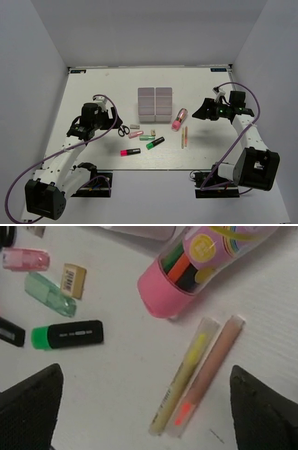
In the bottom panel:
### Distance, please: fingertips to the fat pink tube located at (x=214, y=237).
12.1 centimeters in a straight line.

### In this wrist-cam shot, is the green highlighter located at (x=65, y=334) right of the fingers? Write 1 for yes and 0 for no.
0

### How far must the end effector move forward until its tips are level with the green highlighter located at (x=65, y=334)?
15.3 centimeters more.

